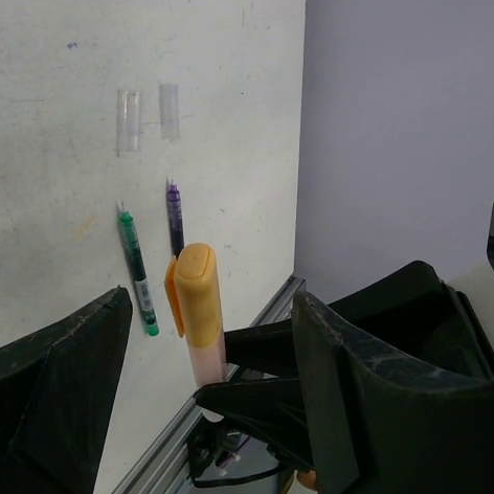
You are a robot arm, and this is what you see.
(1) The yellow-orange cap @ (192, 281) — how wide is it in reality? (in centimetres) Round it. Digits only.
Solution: 2
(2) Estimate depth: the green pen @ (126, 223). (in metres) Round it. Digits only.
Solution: 0.29
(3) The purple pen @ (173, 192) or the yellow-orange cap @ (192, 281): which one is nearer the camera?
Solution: yellow-orange cap
